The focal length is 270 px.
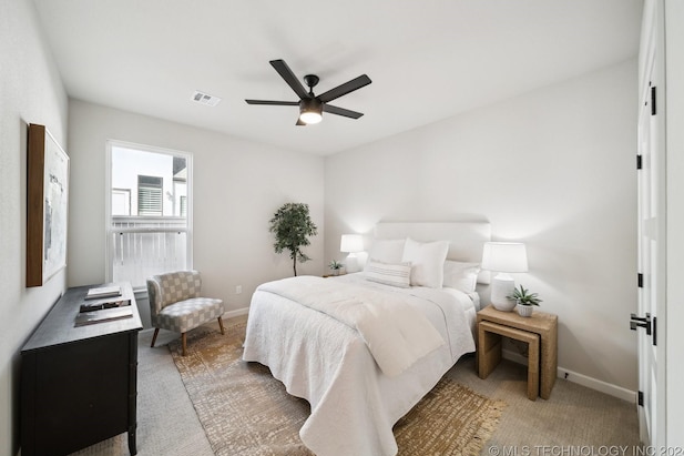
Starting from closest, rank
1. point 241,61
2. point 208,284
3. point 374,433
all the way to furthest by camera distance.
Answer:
point 374,433 < point 241,61 < point 208,284

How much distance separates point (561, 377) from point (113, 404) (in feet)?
11.3

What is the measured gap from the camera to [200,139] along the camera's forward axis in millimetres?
3658

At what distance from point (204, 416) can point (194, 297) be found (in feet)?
5.59

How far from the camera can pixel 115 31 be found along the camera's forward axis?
1.84 metres

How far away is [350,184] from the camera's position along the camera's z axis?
4.57 m

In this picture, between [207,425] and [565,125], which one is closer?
[207,425]

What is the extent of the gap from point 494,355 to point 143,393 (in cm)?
310

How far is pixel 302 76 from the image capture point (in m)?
2.36

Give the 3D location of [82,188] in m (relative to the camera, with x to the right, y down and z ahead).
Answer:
(-2.81, -0.43, 2.87)

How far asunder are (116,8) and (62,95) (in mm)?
1465

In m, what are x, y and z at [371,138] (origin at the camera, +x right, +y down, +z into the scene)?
(0.45, -1.35, 4.07)

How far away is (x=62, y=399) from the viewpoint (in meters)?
1.41

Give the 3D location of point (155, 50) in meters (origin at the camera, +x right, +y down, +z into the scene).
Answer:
(-1.42, -1.35, 2.03)

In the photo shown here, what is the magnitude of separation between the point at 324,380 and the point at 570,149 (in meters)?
2.81

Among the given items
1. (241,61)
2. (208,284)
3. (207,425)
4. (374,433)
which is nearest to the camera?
(374,433)

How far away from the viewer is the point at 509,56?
2.13 metres

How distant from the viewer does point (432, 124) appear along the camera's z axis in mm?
3458

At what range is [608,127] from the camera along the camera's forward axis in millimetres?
2255

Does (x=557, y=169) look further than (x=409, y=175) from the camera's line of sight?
No

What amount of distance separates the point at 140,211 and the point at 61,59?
1.67 metres

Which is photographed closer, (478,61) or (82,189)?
(478,61)

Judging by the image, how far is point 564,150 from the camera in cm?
246
